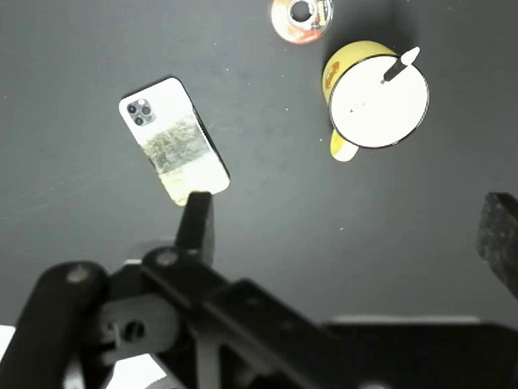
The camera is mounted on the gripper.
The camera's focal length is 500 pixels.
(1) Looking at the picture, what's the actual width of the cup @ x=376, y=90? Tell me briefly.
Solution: Approximately 97 mm.
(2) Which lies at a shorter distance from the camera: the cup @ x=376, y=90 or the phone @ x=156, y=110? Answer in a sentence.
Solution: The cup sits closer.
